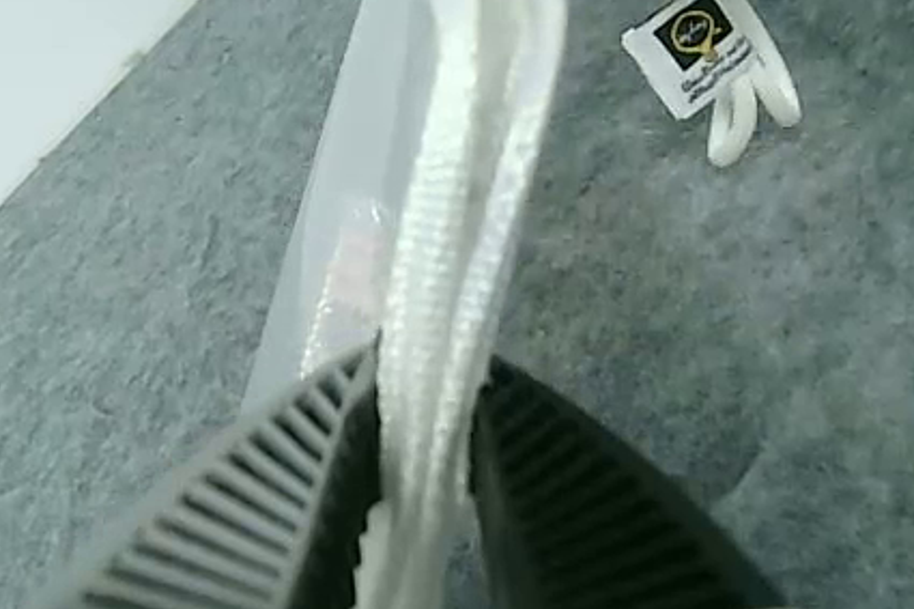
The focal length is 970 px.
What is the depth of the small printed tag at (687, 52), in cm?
25.0
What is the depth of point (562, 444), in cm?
10.6
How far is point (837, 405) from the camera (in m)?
0.230
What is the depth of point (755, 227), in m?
0.262
